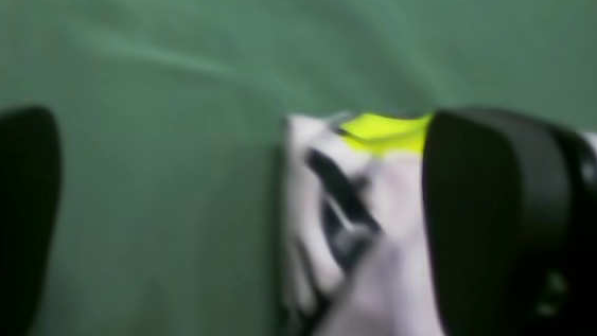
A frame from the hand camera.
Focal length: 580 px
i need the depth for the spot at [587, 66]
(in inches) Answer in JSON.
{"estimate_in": 9.4}
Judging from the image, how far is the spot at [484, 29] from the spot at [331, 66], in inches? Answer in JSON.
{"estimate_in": 2.6}
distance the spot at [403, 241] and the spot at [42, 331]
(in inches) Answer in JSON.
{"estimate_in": 3.9}
